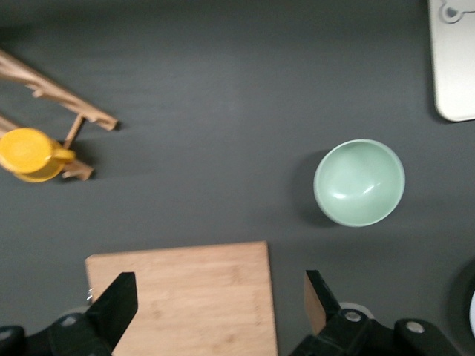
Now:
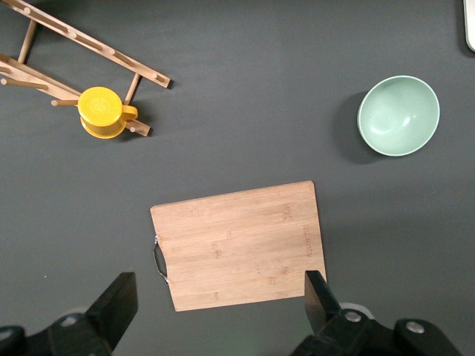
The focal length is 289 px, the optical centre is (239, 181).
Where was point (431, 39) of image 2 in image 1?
[399, 101]
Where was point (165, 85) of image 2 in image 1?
[110, 127]
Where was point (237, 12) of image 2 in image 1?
[194, 56]
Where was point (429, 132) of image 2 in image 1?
[392, 202]
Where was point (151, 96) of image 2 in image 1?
[96, 136]
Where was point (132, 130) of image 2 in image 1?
[66, 175]
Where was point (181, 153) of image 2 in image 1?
[124, 200]
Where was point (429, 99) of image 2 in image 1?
[393, 167]
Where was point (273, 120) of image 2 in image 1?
[226, 173]
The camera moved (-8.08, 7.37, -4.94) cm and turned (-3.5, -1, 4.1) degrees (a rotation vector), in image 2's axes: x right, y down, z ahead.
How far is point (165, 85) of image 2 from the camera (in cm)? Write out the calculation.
In image 1: (110, 127)
Lens distortion: small
Corrected for the turn = (110, 127) rotated by (3.5, 1, -4.1) degrees = (110, 118)
Parallax in x = 110 − 165 = -55 px
Pixels from centre = 110 − 239 = -129 px
Depth = (focal length × move right − pixels from centre × move ahead) / parallax = (289 × (-8.08) − (-129) × (-4.94)) / (-55) = (-2335.12 − 637.26) / (-55) = -2972.38 / (-55) = 54.0 cm
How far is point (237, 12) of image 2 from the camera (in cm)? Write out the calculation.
In image 1: (194, 56)
Lens distortion: small
Corrected for the turn = (194, 56) rotated by (3.5, 1, -4.1) degrees = (188, 38)
Parallax in x = 188 − 237 = -49 px
Pixels from centre = 188 − 239 = -51 px
Depth = (focal length × move right − pixels from centre × move ahead) / parallax = (289 × (-8.08) − (-51) × (-4.94)) / (-49) = (-2335.12 − 251.94) / (-49) = -2587.06 / (-49) = 52.8 cm
